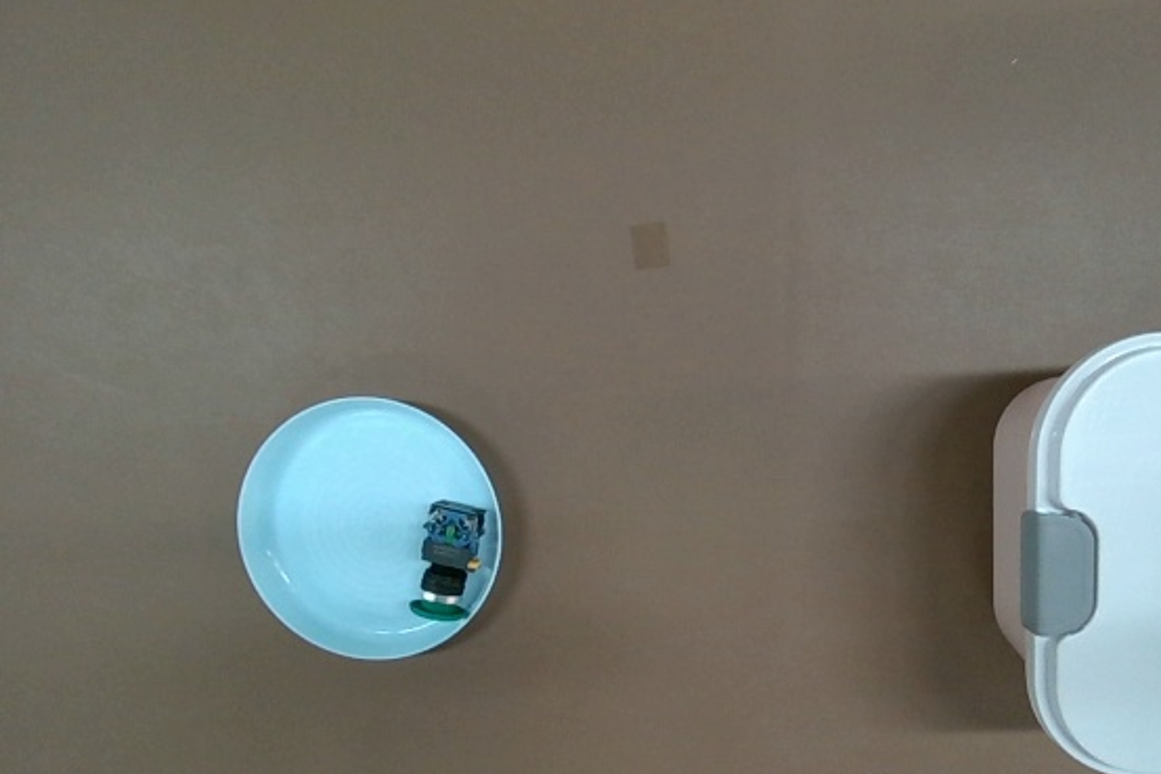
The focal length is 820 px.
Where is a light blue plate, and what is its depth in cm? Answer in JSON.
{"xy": [342, 483], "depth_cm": 57.4}
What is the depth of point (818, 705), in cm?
59.0
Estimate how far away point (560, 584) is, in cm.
58.3
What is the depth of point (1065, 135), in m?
0.531
